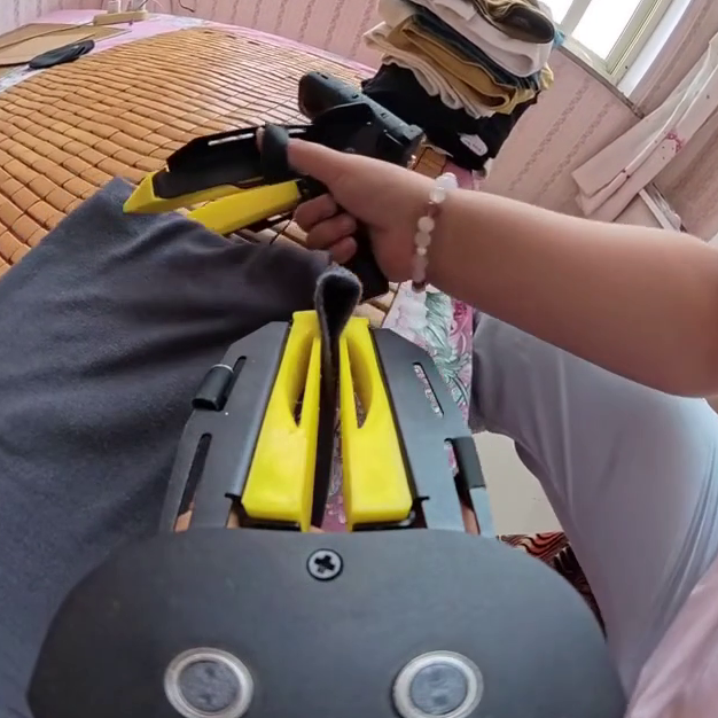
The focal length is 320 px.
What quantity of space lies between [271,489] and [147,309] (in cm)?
17.5

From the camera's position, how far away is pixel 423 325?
279 mm

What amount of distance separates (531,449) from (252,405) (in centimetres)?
27.6

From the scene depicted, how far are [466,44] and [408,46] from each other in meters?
0.089

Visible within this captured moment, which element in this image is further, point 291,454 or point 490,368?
point 490,368

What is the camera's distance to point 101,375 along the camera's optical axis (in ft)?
0.521

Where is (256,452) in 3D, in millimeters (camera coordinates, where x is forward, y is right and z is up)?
(73, -24, -22)

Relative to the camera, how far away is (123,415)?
15.6 centimetres

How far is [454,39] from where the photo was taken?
0.948 feet

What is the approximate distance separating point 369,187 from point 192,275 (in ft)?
0.442

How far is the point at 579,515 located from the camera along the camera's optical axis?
0.739 ft

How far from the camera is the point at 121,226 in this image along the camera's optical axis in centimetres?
19.0

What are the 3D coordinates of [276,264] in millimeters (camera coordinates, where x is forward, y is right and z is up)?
(225, -60, 69)

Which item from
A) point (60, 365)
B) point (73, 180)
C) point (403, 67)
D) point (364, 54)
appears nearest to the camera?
point (60, 365)

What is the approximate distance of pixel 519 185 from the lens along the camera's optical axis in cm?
123.0

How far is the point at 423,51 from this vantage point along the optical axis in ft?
1.062

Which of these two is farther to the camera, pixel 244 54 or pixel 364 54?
pixel 364 54

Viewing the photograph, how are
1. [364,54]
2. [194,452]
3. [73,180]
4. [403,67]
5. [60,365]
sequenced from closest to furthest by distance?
[194,452] < [60,365] < [73,180] < [403,67] < [364,54]

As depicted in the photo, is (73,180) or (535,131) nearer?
(73,180)

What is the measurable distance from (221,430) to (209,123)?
1.370 ft

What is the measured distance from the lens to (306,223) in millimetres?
192

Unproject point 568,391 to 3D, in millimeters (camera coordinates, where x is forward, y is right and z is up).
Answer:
(239, 173, -32)

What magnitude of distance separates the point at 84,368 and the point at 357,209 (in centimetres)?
19.6
